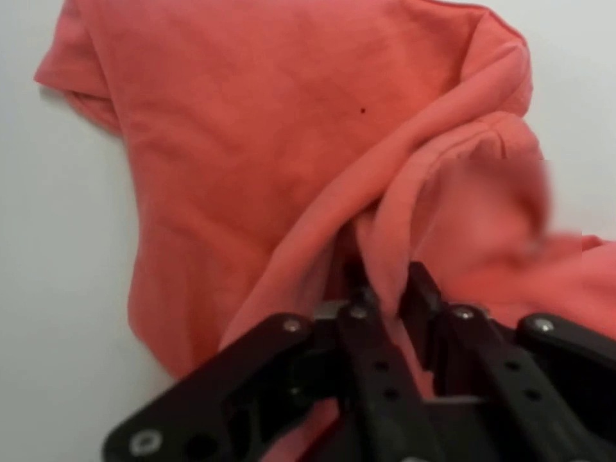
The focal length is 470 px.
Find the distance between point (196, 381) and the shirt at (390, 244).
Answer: 6.9 centimeters
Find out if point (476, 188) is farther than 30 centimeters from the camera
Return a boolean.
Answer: False
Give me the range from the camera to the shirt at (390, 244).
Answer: 13.9 centimeters
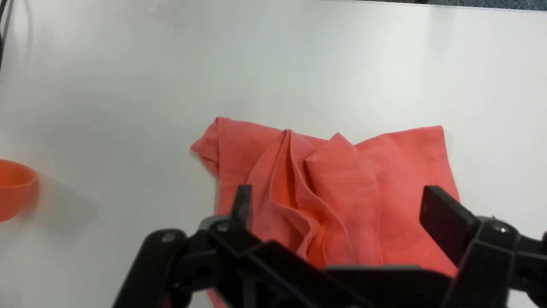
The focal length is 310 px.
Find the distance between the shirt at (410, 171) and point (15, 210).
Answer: 36.4 centimeters
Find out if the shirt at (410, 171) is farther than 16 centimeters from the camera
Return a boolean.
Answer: True
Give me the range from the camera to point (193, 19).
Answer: 30.9 centimeters
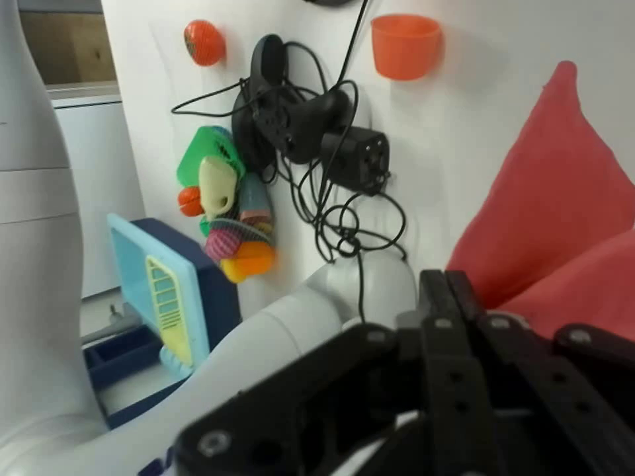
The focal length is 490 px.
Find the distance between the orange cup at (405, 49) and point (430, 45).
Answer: 2.3 centimeters
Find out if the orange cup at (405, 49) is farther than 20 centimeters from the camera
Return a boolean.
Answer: True
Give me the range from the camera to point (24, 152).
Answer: 32.3 centimeters
